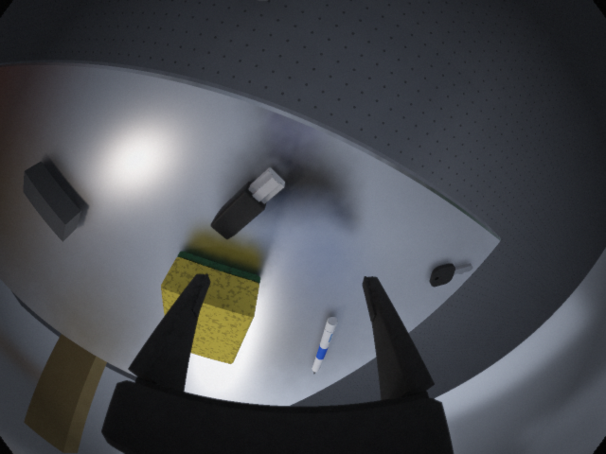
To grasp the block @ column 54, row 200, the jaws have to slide left.
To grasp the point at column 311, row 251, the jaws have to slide right.
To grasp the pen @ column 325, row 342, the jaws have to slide right.
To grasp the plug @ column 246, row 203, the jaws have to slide left.
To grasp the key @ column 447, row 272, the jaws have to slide right.
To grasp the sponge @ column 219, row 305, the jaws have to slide left.
